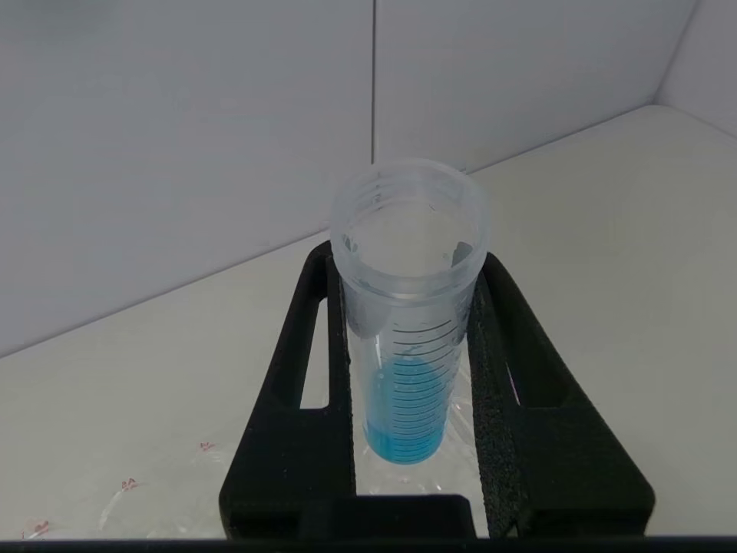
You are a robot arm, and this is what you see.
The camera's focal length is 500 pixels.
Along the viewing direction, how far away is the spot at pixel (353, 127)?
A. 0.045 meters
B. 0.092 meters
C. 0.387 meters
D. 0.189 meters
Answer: C. 0.387 meters
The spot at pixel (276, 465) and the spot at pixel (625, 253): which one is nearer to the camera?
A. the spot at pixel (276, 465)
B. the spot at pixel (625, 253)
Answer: A. the spot at pixel (276, 465)
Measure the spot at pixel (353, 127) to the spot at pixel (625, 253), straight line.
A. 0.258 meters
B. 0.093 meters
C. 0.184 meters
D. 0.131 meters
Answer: A. 0.258 meters
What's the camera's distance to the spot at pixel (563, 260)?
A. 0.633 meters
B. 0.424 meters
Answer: B. 0.424 meters
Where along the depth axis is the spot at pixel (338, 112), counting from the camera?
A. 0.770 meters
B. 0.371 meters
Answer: B. 0.371 meters
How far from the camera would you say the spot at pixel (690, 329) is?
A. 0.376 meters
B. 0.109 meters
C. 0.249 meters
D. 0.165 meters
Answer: A. 0.376 meters
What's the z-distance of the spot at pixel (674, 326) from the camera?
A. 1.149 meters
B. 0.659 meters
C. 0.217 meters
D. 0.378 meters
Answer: D. 0.378 meters
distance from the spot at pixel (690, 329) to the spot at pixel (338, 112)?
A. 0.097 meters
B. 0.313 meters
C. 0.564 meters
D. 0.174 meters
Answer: B. 0.313 meters
